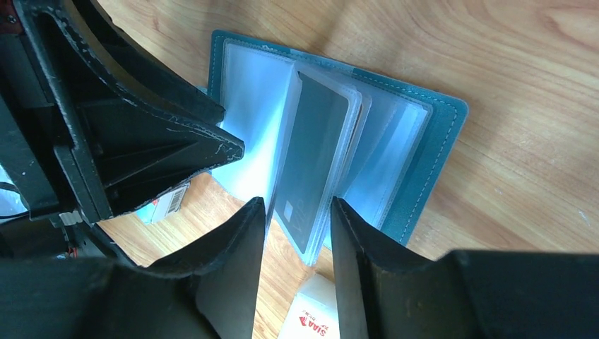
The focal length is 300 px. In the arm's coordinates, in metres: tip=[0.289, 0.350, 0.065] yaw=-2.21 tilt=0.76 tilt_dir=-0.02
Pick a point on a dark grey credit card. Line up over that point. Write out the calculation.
Dark grey credit card: pixel (311, 155)
Spot straight below the gripper: (292, 198)
Offset right in the image ≈ 0.010 m
Offset up in the image ≈ 0.024 m
Image right, in the arm's axes = (cos(yaw), sin(yaw)) = (cos(-2.21), sin(-2.21)) = (-0.597, -0.803)
Image up, in the arm's axes = (-sin(yaw), cos(yaw)) = (0.803, -0.597)
Move = offset right × image right + offset up × image up = 0.010 × (-0.597, -0.803) + 0.024 × (0.803, -0.597) = (0.013, -0.022) m
Goal = tip + move = (0.289, 0.350) + (0.013, -0.022) = (0.302, 0.328) m
Length of the move = √(0.013² + (-0.022)²) = 0.026 m
Lined up already (within 0.02 m)? 0.026 ≥ 0.02, so no
